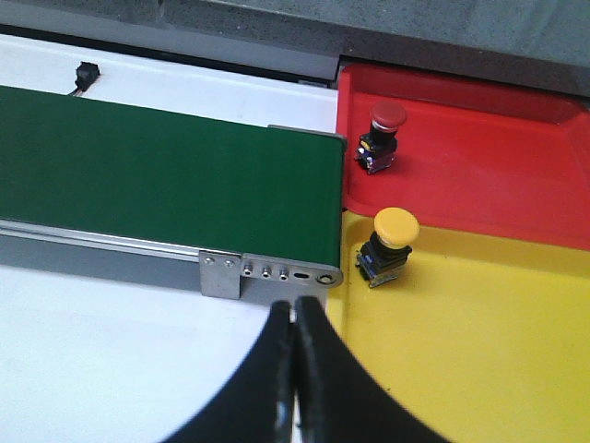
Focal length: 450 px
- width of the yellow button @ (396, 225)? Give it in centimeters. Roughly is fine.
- 4 cm
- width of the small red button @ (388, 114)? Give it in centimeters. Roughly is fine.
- 4 cm
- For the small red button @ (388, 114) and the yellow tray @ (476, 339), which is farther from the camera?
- The small red button
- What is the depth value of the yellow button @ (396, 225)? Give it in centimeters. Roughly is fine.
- 38 cm
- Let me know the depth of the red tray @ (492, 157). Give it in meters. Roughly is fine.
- 0.55 m
